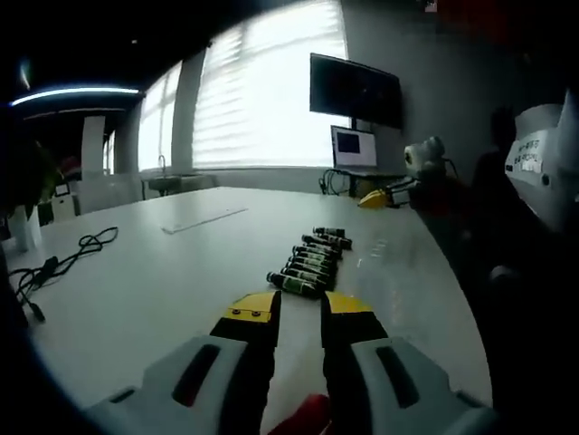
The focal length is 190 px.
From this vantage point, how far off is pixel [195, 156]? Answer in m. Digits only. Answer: 1.979
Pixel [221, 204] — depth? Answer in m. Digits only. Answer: 0.723
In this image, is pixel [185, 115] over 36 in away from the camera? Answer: Yes
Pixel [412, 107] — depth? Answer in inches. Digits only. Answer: 39.2
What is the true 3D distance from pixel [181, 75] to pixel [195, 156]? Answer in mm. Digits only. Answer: 1569
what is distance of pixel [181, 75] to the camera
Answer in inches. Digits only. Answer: 78.9
